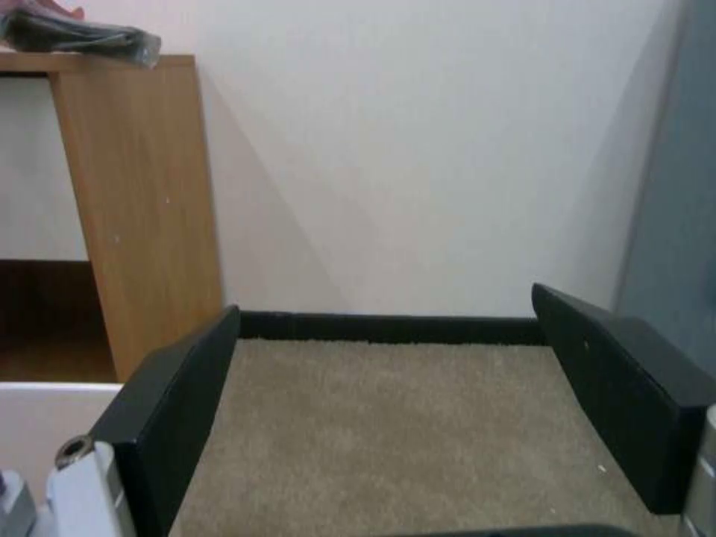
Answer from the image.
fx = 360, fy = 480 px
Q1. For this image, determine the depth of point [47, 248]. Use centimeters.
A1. 40.9cm.

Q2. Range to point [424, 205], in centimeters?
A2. 72.7cm.

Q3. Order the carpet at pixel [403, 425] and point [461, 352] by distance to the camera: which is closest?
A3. The carpet at pixel [403, 425].

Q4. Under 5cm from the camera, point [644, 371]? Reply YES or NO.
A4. NO.

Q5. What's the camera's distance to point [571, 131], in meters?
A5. 0.676m.

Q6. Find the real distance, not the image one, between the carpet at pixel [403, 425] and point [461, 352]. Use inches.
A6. 8.6in.

